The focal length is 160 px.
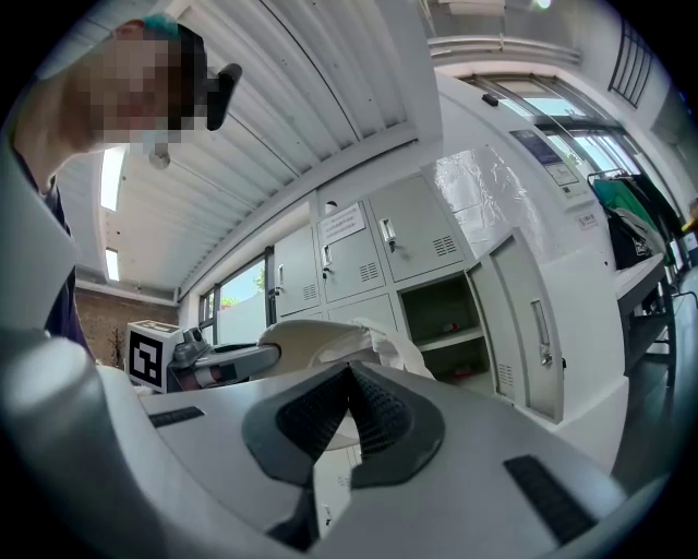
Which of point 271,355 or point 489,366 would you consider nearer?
point 271,355

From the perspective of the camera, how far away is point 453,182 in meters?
0.630

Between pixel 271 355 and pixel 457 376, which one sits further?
pixel 457 376

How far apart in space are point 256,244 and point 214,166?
1.086m

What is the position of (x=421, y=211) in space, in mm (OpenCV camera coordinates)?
(281, -267, 588)

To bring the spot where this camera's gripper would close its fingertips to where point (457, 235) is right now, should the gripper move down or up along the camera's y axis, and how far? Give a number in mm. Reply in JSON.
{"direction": "up", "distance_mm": 209}

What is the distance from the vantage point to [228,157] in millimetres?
1161

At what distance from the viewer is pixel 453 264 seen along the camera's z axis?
50.1cm

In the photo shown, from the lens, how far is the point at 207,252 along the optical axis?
2.383m

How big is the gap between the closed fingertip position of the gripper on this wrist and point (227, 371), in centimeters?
14.6

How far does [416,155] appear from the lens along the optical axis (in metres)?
1.186

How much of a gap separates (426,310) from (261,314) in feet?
6.549

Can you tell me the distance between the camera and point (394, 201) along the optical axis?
652mm

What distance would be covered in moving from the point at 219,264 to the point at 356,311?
2.764 meters

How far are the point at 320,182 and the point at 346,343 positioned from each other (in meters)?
1.734

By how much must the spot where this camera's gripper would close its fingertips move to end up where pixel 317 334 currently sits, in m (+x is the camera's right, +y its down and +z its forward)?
(-0.034, 0.018, 0.098)

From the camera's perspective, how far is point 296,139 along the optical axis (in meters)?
1.212

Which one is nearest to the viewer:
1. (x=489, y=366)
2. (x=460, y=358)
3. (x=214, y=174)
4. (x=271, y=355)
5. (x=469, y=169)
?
(x=271, y=355)

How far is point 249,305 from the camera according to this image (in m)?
2.178

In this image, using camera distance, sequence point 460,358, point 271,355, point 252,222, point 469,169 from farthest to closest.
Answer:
point 252,222 > point 460,358 > point 469,169 > point 271,355

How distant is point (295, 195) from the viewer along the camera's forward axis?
63.51 inches

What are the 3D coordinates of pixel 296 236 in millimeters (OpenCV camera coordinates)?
(-298, -240, 874)

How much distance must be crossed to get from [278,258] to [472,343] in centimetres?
114.7

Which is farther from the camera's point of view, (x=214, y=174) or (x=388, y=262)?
(x=214, y=174)

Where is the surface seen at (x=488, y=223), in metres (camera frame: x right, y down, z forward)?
(0.566, -0.231, 0.539)

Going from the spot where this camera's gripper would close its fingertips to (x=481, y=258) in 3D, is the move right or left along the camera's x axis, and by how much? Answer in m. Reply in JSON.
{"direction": "right", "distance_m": 0.365}

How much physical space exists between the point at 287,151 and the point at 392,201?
1362 millimetres
